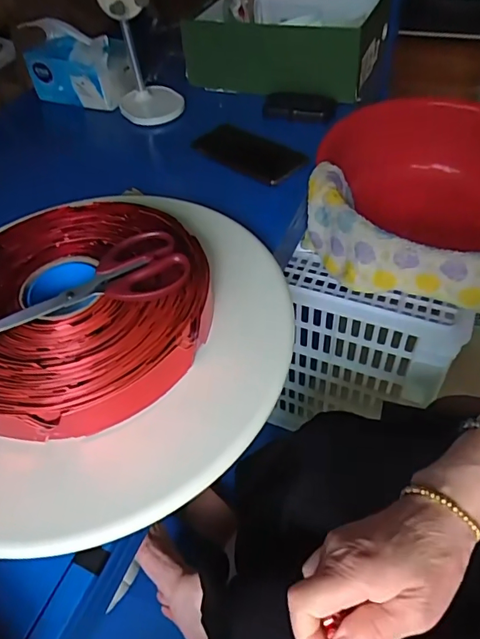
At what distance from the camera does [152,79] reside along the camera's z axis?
0.833 meters

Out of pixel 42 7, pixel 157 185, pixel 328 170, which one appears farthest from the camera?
pixel 42 7

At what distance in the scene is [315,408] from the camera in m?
0.851

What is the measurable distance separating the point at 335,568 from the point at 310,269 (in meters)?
0.468

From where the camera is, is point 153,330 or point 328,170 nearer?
point 153,330

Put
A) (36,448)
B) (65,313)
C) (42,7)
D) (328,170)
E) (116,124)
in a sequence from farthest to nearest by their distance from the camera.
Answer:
(42,7), (116,124), (328,170), (65,313), (36,448)

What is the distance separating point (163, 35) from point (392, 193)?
0.763 metres

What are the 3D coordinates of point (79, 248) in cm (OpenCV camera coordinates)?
(-16.4, -7.3, 47.1)

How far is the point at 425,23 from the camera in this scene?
4.970 feet

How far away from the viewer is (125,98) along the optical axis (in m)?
0.813

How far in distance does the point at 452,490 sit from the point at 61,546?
267 millimetres

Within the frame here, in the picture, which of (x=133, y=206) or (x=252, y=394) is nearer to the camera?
(x=252, y=394)

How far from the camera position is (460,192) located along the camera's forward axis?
0.705 m

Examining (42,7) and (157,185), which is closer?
(157,185)

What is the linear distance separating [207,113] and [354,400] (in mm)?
541

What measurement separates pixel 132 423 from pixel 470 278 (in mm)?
388

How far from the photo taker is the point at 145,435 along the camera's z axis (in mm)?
375

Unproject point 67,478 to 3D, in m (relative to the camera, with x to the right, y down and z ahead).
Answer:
(-0.132, 0.121, 0.355)

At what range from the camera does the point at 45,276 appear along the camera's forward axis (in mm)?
445

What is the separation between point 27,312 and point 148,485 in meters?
0.184

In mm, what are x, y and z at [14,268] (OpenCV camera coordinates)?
(-225, -51, 461)

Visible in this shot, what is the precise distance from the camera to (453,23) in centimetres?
156.9

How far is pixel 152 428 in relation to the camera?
377mm
